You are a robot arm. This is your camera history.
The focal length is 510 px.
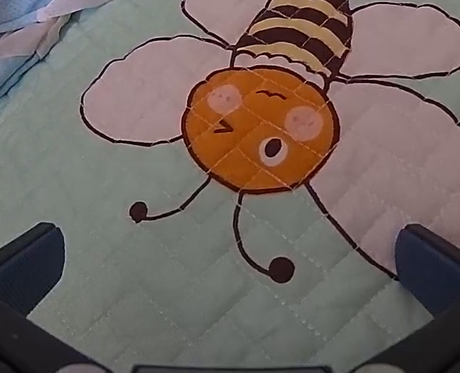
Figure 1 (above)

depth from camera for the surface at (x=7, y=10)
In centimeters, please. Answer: 27.7
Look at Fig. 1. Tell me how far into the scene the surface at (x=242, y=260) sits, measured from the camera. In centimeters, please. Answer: 16.1
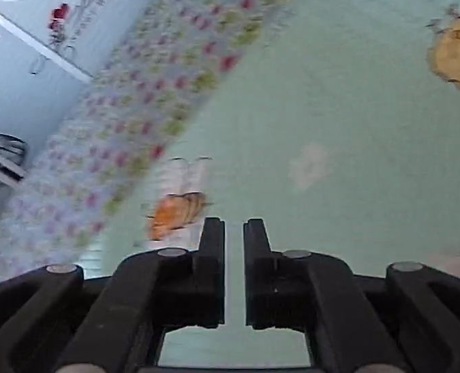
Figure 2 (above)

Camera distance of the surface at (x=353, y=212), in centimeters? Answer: 38.2
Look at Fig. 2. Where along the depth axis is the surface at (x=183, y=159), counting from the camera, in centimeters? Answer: 66.6
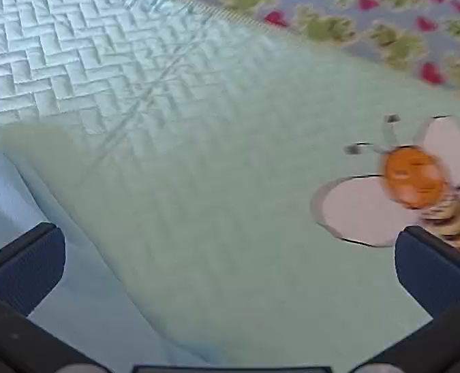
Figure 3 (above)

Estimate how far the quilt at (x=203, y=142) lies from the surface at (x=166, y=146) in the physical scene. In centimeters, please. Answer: 2.7
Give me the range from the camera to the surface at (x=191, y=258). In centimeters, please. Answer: 30.5
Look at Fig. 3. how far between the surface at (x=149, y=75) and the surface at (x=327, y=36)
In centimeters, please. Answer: 19.7
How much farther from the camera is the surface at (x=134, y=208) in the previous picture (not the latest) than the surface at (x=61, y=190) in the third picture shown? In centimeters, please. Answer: 39.7
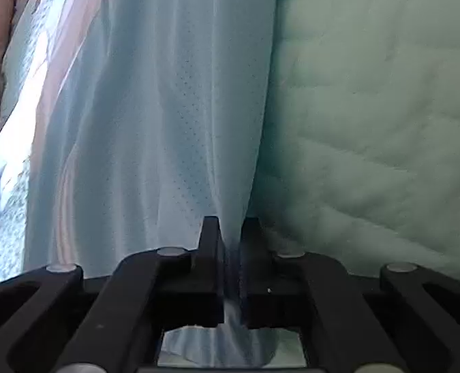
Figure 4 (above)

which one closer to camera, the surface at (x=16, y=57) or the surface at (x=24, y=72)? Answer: surface at (x=24, y=72)
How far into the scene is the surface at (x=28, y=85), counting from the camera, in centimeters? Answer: 72.2
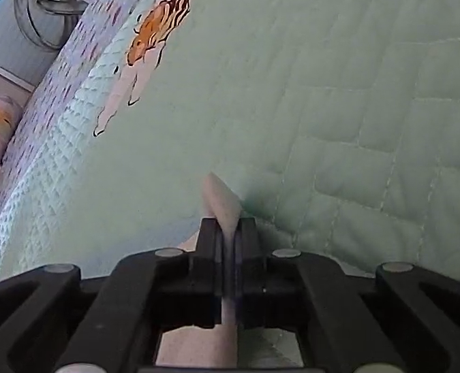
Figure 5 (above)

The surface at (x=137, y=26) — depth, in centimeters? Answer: 49.0
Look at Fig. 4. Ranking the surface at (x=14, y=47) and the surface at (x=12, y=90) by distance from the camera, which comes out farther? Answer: surface at (x=14, y=47)
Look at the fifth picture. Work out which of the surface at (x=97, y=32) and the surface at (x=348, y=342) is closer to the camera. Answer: surface at (x=348, y=342)
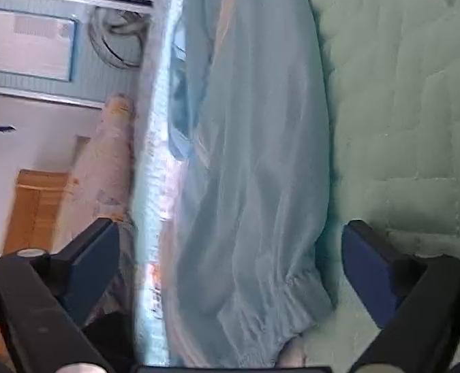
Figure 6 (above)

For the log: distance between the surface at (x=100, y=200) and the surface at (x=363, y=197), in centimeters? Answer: 155.2
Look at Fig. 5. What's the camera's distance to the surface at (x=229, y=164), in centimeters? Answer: 19.4
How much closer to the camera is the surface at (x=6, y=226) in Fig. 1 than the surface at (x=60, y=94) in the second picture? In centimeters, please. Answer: 206.1
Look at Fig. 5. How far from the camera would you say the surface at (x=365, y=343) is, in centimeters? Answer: 6.7
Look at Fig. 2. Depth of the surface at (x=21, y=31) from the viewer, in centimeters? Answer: 206.1
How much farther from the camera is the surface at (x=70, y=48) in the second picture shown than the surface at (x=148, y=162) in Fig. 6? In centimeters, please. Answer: 102.8
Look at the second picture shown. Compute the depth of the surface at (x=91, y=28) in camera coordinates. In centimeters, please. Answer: 213.5
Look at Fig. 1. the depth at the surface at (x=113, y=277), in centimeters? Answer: 17.5
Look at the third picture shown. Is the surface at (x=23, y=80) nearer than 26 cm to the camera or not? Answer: No.
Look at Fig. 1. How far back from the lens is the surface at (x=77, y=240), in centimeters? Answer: 18.9
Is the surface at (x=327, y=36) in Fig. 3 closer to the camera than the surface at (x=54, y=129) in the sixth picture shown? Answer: Yes.
